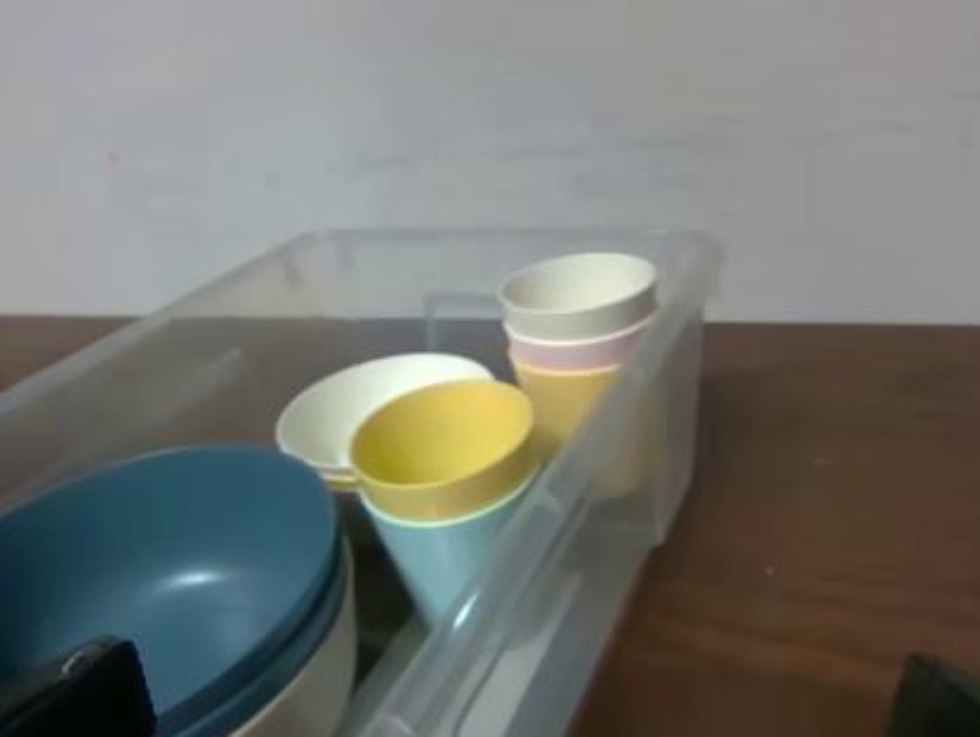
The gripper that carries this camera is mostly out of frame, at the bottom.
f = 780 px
The image puts the white bowl at (340,398) at a depth of forty-four centimetres.
Measured sideways from the fingers, the position of the round yellow bowl at (443,453) is three centimetres left.
The lateral correction needed for the white bowl at (340,398) is to the left.
Straight-line range from the fingertips to the container at (352,297): forty-four centimetres.
Centering the tool tip on the blue bowl at (170,553) calls for a sideways translation of fifteen centimetres left.
Only counting the approach direction, the blue bowl at (170,553) is forward of the fingertip plane by twenty-two centimetres.
